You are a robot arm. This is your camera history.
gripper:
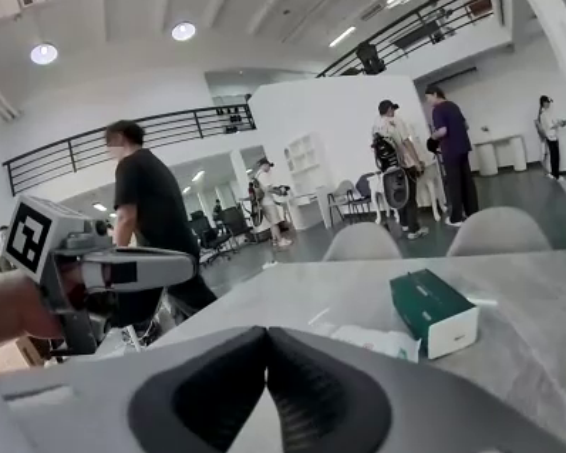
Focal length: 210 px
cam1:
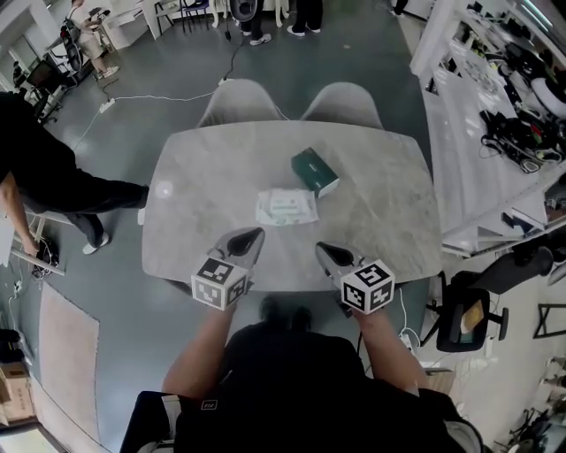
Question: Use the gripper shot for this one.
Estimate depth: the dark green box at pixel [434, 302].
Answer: 1.0ft

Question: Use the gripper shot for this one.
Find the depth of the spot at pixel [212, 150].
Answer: 16.9ft

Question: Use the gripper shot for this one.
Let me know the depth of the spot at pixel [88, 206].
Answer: 14.7ft

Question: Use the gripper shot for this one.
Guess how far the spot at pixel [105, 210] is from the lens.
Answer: 17.2ft

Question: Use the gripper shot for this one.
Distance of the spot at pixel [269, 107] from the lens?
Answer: 16.6ft

